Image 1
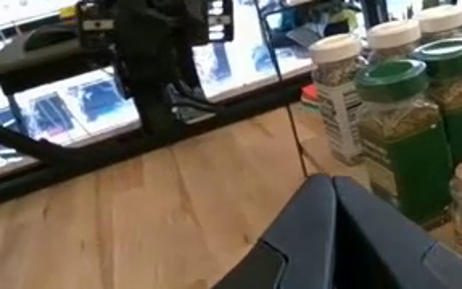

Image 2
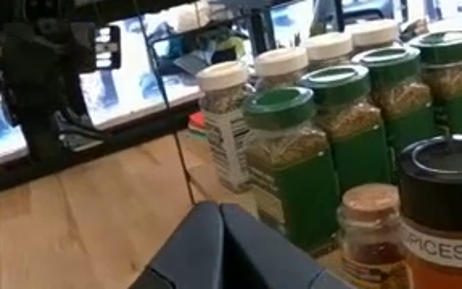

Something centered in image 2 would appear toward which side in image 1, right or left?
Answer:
Right.
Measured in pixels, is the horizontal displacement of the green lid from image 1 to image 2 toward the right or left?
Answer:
Left.
